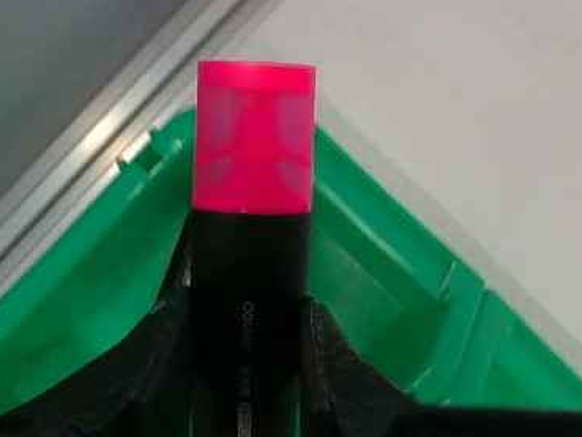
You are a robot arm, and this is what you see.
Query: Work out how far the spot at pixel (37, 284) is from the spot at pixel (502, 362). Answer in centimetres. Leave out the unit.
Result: 16.5
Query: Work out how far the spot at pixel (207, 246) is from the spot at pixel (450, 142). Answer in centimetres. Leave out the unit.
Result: 18.4
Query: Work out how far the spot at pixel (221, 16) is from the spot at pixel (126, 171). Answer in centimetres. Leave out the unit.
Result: 13.3
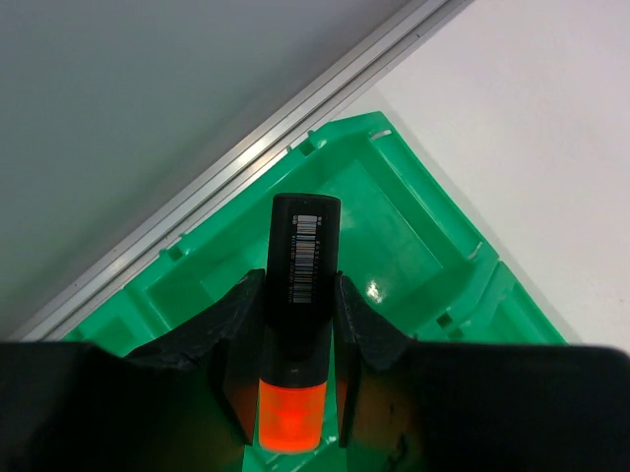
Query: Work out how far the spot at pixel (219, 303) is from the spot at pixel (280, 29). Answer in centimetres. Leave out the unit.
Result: 19.2
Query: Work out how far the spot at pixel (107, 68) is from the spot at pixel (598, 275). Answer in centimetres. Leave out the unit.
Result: 31.7
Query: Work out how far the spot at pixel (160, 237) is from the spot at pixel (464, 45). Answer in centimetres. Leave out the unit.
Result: 27.0
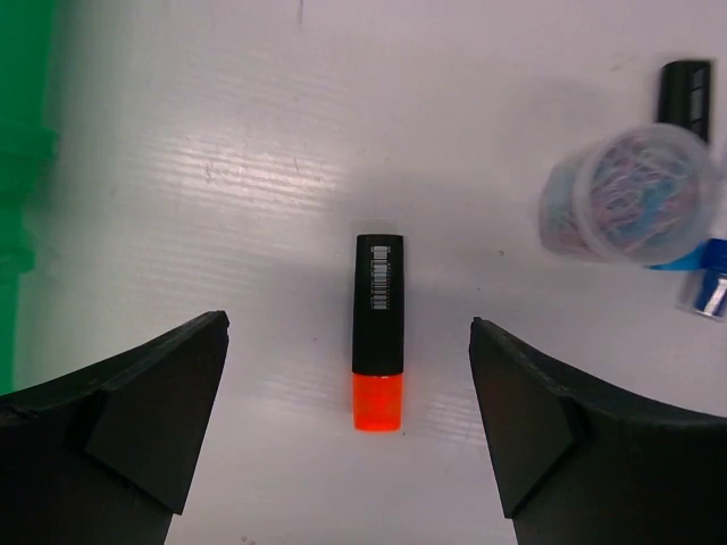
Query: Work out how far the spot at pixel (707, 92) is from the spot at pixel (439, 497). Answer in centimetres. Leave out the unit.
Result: 25.9
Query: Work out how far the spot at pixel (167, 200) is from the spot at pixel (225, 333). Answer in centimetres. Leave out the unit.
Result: 11.2
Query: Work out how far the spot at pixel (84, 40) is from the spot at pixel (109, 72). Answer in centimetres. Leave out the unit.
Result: 1.8
